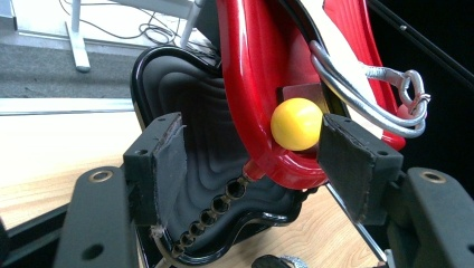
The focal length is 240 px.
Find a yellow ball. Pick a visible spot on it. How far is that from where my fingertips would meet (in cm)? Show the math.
Where the fingertips would meet: at (247, 123), depth ≈ 10.8 cm
Yellow ball: at (296, 116), depth ≈ 13.7 cm
Ahead = object depth − fingertip depth = 13.7 − 10.8 = 2.9 cm
Right of the fingertips ≈ 2.9 cm
Down from the fingertips ≈ -0.5 cm
Total distance = √(ahead² + right² + down²) = √(2.9² + 2.9² + (-0.5)²) = 4.1 cm
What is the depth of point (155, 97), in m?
0.322
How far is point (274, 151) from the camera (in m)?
0.155
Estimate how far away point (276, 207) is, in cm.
41.2
